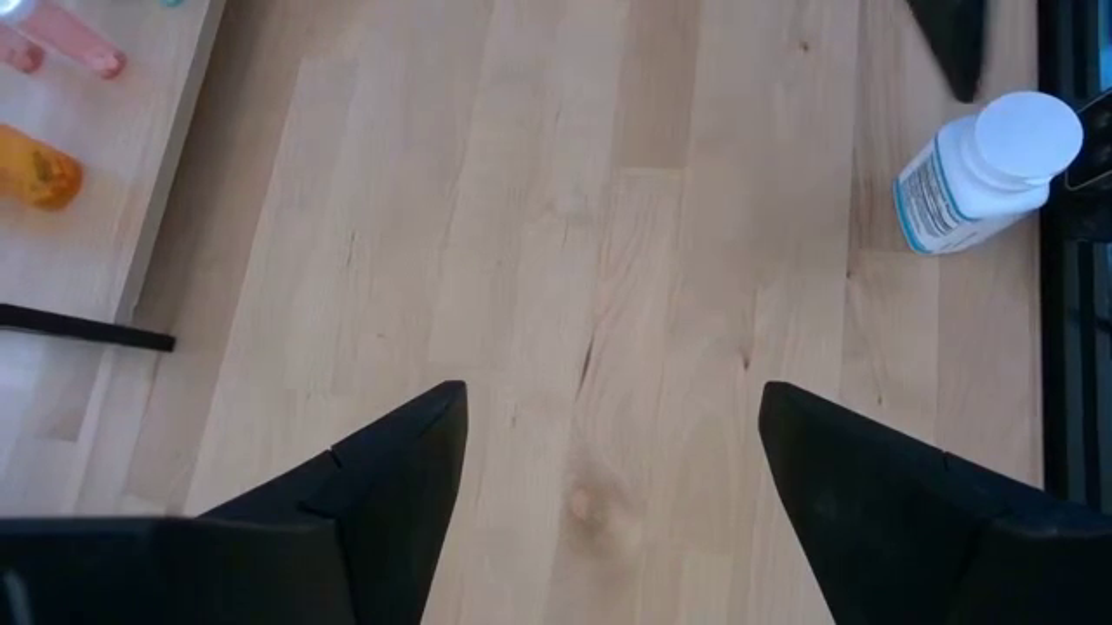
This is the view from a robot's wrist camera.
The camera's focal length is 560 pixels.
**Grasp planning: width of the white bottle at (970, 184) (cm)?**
Looks like 5.3 cm.

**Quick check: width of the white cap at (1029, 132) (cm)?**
About 3.9 cm, judging by the image.

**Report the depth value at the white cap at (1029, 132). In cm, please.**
Its depth is about 22.8 cm.

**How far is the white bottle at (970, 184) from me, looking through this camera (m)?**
Approximately 0.248 m.

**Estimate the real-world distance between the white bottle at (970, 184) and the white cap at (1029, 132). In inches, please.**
My estimate is 1.1 in.

